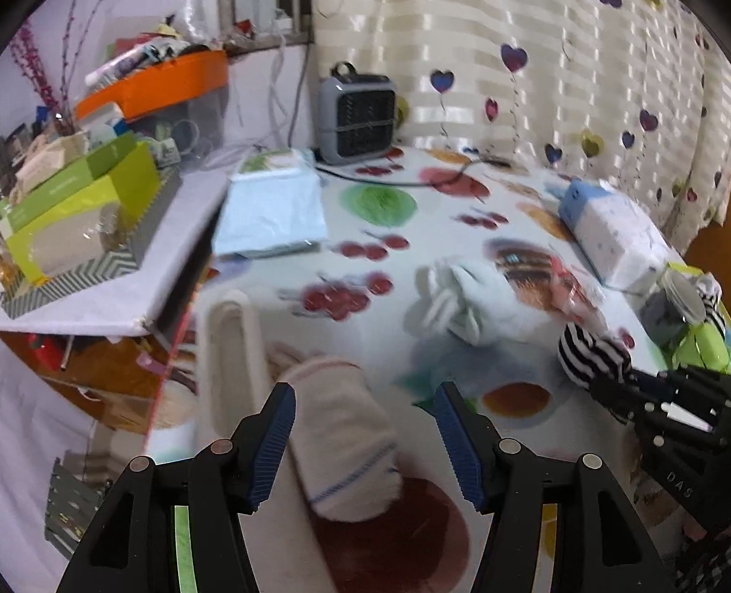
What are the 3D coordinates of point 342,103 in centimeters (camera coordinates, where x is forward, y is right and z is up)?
(31.5, -2.8, 24.3)

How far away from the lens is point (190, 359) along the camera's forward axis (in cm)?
18.1

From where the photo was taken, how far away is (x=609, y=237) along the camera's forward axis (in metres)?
0.221

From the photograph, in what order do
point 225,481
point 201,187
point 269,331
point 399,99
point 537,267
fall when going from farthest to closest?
point 399,99
point 201,187
point 537,267
point 269,331
point 225,481

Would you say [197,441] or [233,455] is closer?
[233,455]

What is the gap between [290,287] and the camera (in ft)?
0.748

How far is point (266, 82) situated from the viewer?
0.451 m

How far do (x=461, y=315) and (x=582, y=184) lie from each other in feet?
0.916

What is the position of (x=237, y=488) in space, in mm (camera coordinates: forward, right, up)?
(60, -33, -49)

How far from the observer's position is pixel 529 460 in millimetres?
64

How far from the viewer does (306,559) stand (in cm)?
8.6

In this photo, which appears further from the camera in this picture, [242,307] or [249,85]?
[249,85]

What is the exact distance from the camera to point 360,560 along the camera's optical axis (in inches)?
4.13

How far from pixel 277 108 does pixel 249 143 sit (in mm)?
90

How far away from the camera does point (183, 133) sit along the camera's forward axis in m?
0.383

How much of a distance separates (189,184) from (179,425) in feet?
1.292

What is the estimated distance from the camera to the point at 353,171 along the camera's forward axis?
0.382 m

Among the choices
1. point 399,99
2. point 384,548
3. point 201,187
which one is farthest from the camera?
point 399,99

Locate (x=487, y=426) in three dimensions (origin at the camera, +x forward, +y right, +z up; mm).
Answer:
(83, 39, -41)

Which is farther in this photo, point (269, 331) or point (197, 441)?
point (269, 331)

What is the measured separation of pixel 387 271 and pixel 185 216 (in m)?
0.275

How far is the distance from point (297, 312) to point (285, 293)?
2.2 centimetres

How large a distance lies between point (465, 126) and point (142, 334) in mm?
593
